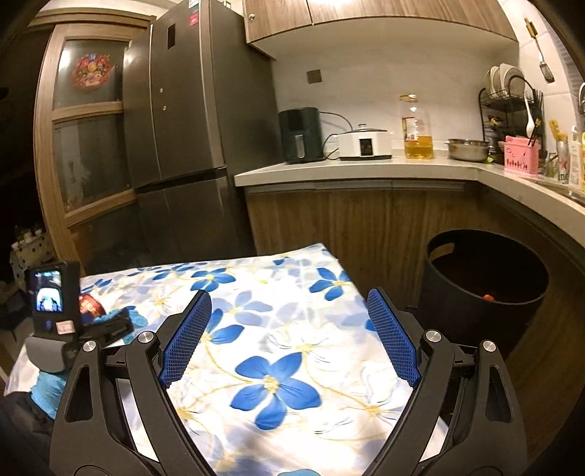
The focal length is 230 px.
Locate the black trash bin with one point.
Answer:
(483, 292)

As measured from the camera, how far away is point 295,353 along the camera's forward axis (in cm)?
23.8

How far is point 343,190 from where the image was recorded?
79.5 centimetres

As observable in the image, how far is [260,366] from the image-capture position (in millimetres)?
219

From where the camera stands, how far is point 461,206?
0.64 metres

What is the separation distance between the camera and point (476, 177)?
557 millimetres

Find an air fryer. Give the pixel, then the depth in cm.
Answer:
(301, 135), 104.9 cm

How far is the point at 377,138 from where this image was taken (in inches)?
34.87

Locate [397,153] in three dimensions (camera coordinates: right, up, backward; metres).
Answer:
(0.604, 0.445, -1.086)

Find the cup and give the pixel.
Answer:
(90, 305)

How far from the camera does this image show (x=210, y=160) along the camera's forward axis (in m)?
0.80

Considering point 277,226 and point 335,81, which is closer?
point 277,226

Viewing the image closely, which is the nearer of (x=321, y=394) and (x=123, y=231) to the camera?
(x=321, y=394)

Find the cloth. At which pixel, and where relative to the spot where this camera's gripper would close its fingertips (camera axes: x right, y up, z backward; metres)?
(277, 365), offset (-0.015, -0.115, -0.091)

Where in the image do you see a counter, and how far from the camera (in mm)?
(365,169), 725 mm

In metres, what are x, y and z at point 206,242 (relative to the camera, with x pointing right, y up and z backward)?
(-0.383, -0.047, -0.974)

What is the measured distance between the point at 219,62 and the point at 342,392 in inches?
44.17

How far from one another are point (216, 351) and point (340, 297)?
0.679 feet

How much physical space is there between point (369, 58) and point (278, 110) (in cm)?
68.1

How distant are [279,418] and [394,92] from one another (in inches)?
56.30

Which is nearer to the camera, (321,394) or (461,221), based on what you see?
(321,394)

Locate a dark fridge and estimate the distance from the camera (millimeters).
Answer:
(197,139), 783 millimeters

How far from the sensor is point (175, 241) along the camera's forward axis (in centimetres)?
106.3
